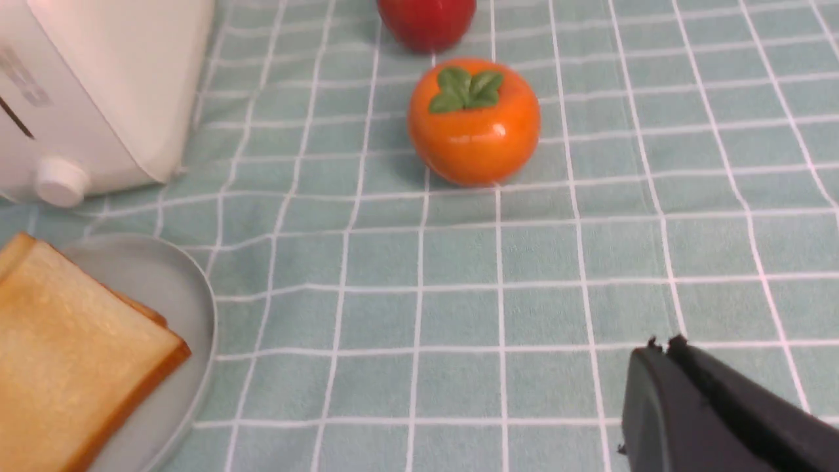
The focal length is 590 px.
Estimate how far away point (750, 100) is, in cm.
40.8
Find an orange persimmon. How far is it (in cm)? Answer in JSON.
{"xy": [474, 124], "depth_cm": 35.2}
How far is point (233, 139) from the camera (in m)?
0.465
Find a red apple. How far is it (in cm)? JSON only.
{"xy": [426, 23], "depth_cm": 44.7}
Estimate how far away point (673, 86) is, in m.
0.427
